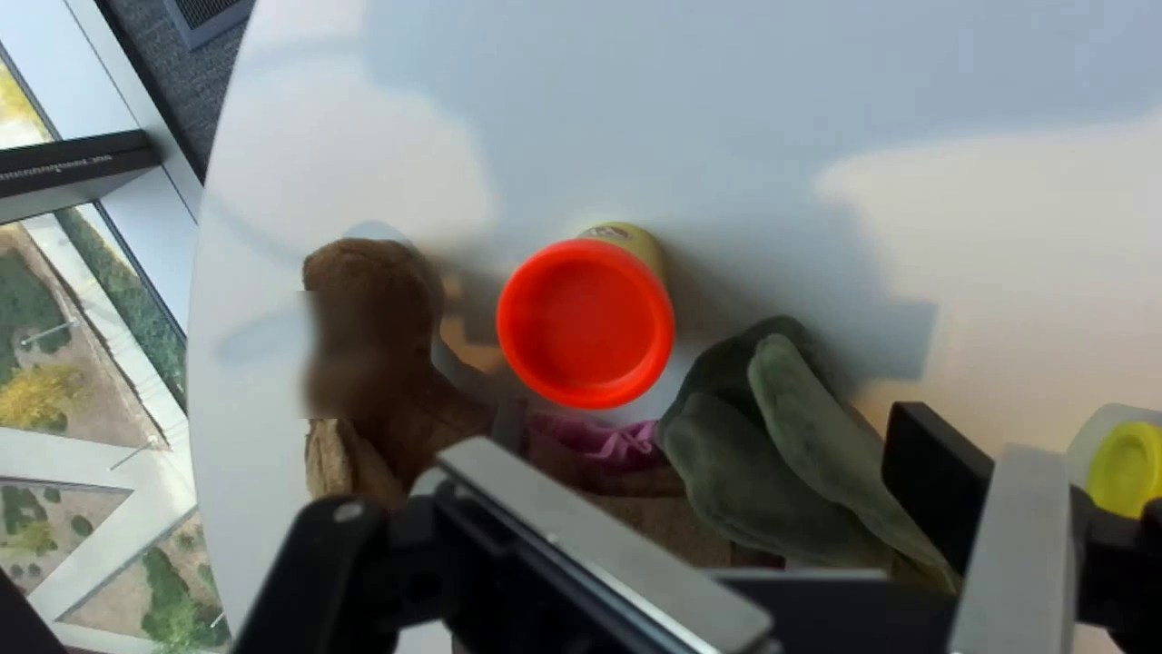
With the camera looking straight north, which compass direction, west or east, leads from the round yellow lid at x=1125, y=467 toward the fuzzy brown plush at x=382, y=336?

west

If you slide a card upward over the picture from the bottom, which of the round red lid at x=589, y=319 or the round yellow lid at x=1125, y=467 disappears later?

the round red lid

Suppose the fuzzy brown plush at x=382, y=336 leans over sideways onto the round red lid at x=589, y=319. Which side of the fuzzy brown plush at x=382, y=336 should be propped, right or left, camera's view?

right

A point one quarter of the way from the round red lid at x=589, y=319 toward the round yellow lid at x=1125, y=467 lies on which side of the round red lid at x=589, y=319, left or right?

right

Would a line sliding down from the top of the photo reach the round red lid at x=589, y=319 before the round yellow lid at x=1125, y=467?

yes

